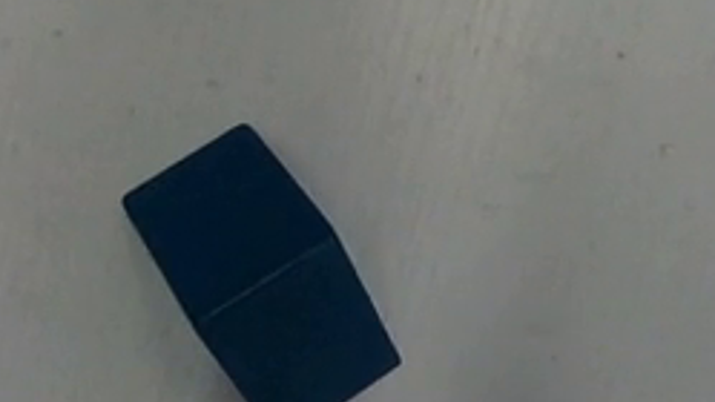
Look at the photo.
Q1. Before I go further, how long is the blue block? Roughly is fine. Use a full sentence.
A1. The object referred to as the blue block is roughly 2 inches long.

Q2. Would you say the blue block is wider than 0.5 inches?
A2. yes

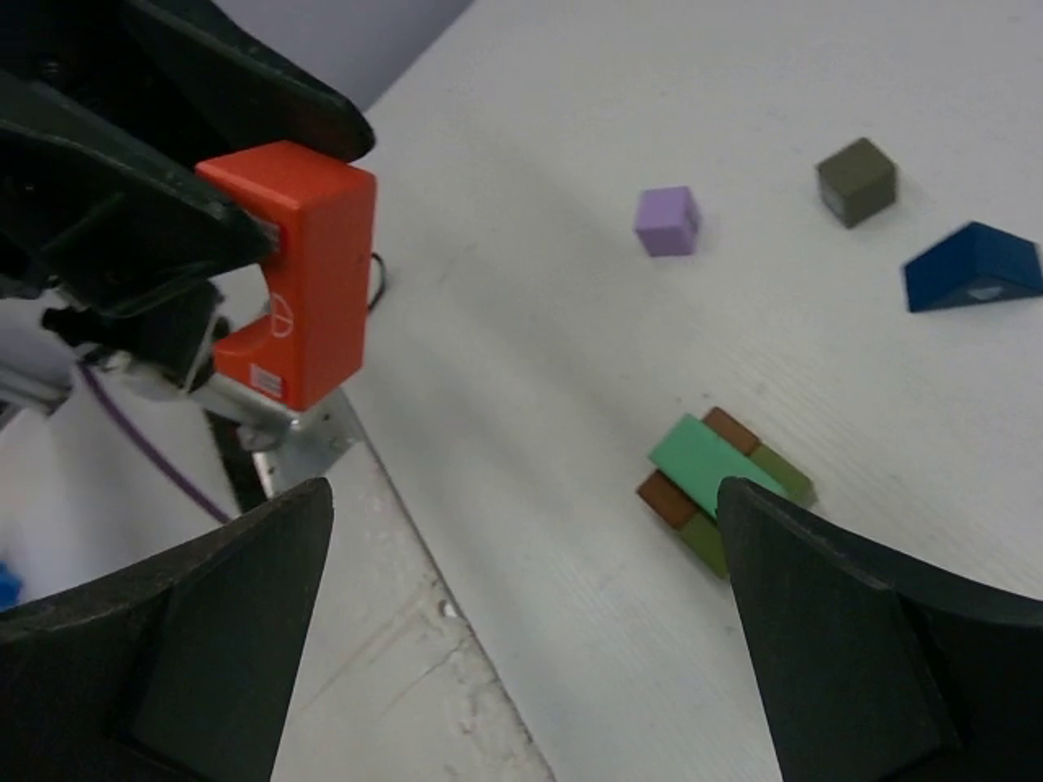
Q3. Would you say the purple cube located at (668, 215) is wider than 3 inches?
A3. no

